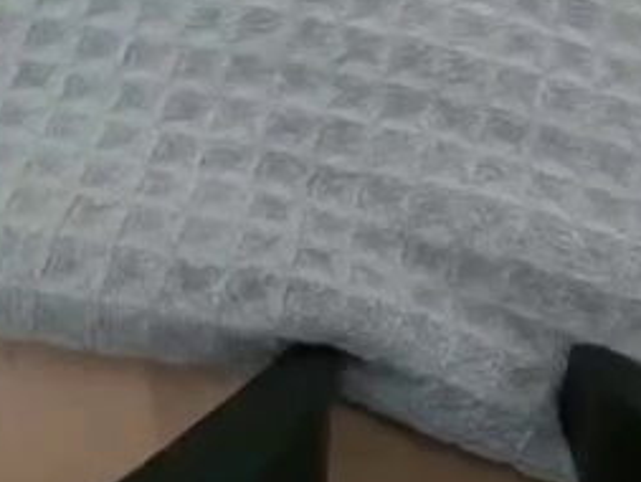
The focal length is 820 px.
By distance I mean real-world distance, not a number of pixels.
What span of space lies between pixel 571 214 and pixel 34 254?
0.227 feet

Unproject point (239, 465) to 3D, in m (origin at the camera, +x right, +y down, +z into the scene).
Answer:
(-0.007, 0.020, 0.073)

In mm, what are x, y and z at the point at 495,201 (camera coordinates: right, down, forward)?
(23, -5, 108)

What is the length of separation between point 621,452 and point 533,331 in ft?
0.077

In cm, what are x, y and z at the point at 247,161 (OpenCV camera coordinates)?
(-1.0, -1.0, 11.0)

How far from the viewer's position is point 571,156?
11.0 cm

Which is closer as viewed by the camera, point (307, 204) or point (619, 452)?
point (619, 452)

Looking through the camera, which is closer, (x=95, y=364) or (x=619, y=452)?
(x=619, y=452)

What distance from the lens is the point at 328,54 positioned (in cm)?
11.5

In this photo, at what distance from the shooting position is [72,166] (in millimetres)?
110

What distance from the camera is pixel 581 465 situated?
0.097 m

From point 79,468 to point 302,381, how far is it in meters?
0.033

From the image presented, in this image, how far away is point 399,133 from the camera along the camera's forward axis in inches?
4.38

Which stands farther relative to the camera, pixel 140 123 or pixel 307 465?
pixel 140 123

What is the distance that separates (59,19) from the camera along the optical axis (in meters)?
0.118

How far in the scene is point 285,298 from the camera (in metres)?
0.104

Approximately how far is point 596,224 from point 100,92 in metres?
0.069

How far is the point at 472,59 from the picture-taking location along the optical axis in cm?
11.4

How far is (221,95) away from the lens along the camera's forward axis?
114mm

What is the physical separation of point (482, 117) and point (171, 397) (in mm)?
56
